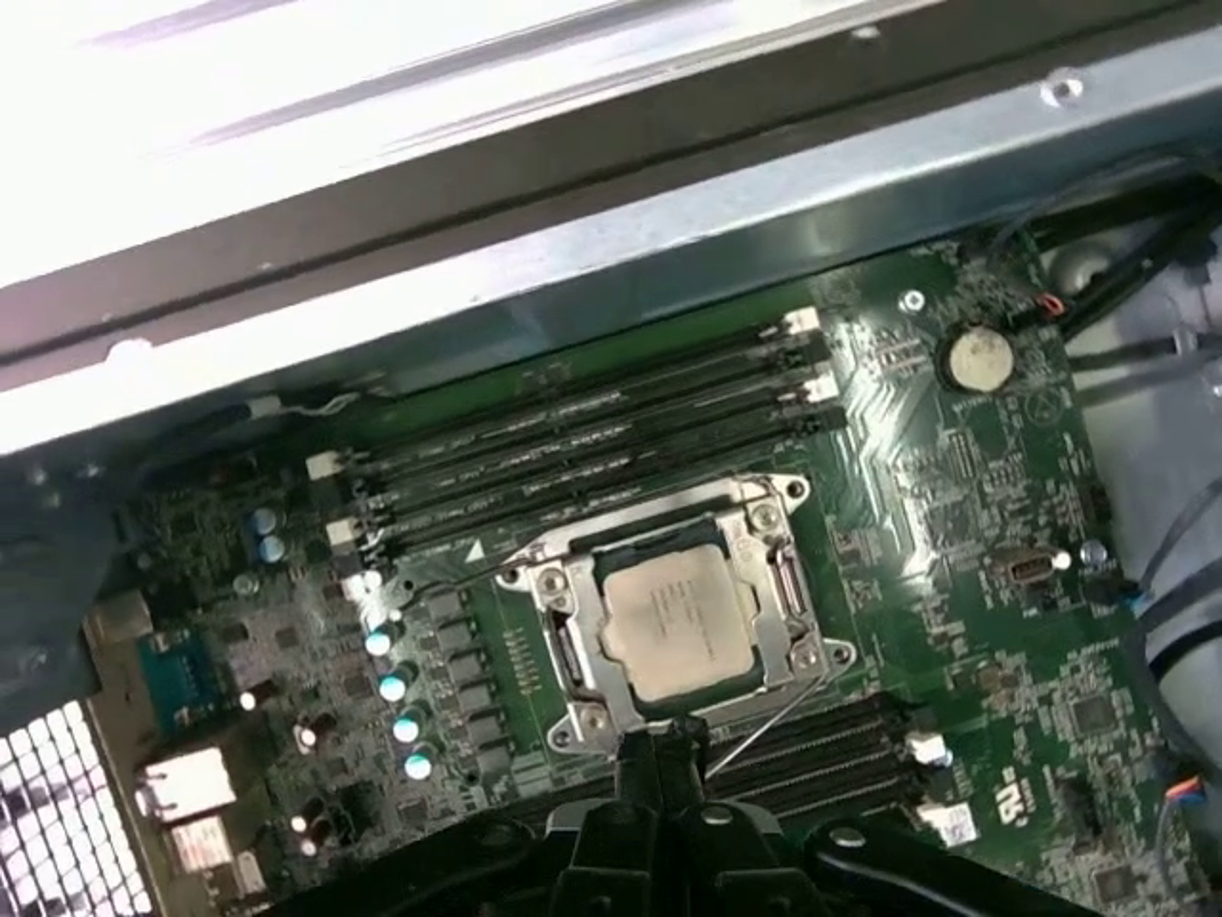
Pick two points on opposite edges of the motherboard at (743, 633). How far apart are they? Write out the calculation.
Real size ≈ 30.8 cm
Opposite edges: (163, 736), (1113, 568)
Apparent size = √((1113 − 163)² + (736 − 568)²) = 965 px
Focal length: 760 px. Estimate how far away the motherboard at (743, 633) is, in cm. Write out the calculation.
Depth = focal length × real size ÷ apparent size = 760 × 30.8 ÷ 965 = 24.3 cm
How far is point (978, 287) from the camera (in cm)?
24.1
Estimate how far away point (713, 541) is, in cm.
23.8
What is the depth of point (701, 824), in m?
0.109
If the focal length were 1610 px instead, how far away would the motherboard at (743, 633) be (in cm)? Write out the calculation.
Depth = focal length × real size ÷ apparent size = 1610 × 30.8 ÷ 965 = 51.4 cm
